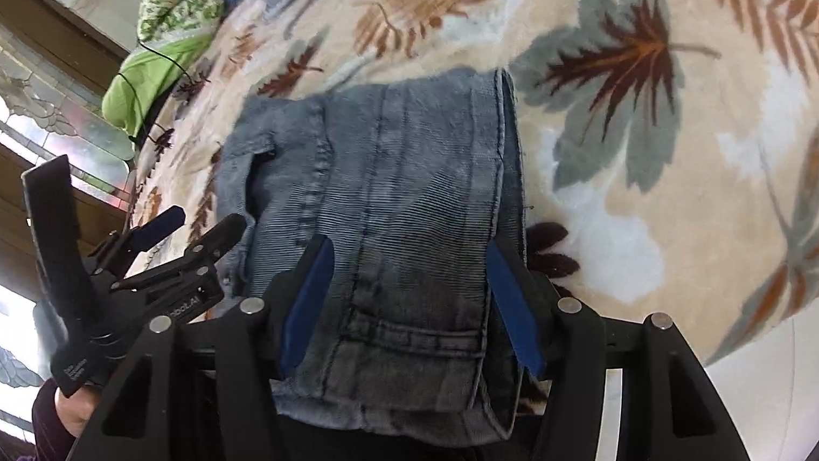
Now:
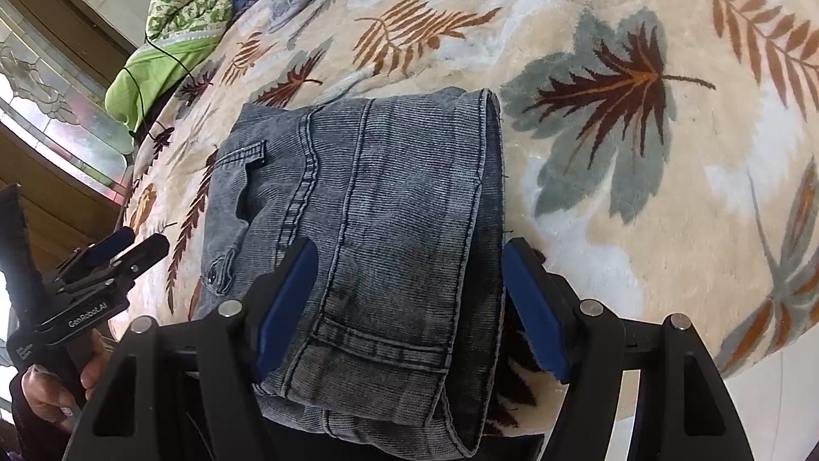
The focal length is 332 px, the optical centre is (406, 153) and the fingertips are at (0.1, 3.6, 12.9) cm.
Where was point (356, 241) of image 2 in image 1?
[380, 229]
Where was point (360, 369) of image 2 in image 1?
[396, 361]
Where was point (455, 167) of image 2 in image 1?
[475, 148]
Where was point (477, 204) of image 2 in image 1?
[500, 183]
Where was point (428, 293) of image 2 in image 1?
[458, 277]
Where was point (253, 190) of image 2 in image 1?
[264, 184]
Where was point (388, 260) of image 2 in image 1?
[415, 245]
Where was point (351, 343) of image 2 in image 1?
[385, 336]
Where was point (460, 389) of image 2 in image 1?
[494, 371]
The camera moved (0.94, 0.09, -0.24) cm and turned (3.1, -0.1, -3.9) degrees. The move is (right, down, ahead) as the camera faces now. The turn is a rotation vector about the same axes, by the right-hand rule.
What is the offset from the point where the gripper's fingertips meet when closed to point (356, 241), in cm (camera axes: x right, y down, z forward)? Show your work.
Match in image 1: (380, 229)
Lens distortion: too large to triangulate
Estimated depth ≈ 16.3 cm
Right of the camera ≈ -2.6 cm
Down from the camera ≈ 4.5 cm
From the fingertips = (right, down, depth) − fingertips = (-2.6, 4.5, 16.3) − (0.1, 3.6, 12.9) = (-2.7, 0.9, 3.4) cm
If I closed now, would that point be between the fingertips? no
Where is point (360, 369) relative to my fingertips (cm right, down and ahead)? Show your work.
Match in image 1: (396, 361)
Lens distortion: too large to triangulate
Estimated depth ≈ 12.7 cm
Right of the camera ≈ -2.1 cm
Down from the camera ≈ 9.8 cm
From the fingertips = (right, down, depth) − fingertips = (-2.1, 9.8, 12.7) − (0.1, 3.6, 12.9) = (-2.2, 6.2, -0.2) cm
If I closed now, would that point be between the fingertips? no
